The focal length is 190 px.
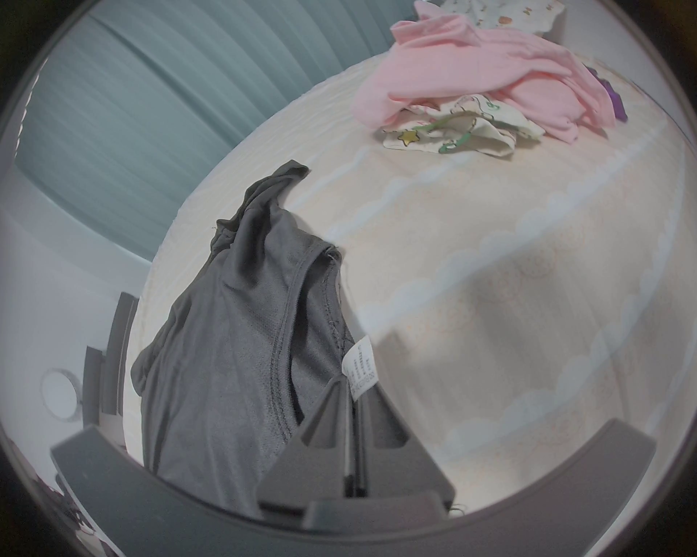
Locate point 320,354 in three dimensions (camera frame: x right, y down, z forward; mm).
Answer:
(-15, 42, 99)

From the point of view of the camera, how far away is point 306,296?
0.114 metres

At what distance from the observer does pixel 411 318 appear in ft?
0.306

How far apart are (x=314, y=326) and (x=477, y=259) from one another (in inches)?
3.85

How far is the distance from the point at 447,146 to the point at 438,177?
3.4 cm

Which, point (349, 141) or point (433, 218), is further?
point (349, 141)

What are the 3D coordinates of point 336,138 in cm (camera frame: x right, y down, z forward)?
(-1.5, -18.8, 21.8)

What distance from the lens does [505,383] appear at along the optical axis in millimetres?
61

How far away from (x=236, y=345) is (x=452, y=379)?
0.460 feet

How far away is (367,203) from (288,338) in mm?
111

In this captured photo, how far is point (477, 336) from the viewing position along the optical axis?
75 mm

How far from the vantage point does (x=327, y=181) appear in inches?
7.03

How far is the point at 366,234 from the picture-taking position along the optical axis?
12.8 centimetres

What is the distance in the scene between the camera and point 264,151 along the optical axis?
374mm

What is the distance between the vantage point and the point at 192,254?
12.63 inches

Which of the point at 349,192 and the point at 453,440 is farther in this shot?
the point at 349,192

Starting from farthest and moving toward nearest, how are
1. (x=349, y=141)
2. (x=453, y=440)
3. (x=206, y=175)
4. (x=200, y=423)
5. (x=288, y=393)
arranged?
1. (x=206, y=175)
2. (x=349, y=141)
3. (x=200, y=423)
4. (x=288, y=393)
5. (x=453, y=440)

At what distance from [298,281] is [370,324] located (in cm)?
5.0

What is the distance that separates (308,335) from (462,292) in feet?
0.289

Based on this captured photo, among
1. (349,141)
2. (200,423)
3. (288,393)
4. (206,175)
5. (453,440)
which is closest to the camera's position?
(453,440)

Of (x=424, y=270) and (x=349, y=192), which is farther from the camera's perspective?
(x=349, y=192)

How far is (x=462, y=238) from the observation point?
0.315ft

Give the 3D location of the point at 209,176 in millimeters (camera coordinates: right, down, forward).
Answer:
(-737, -544, 783)
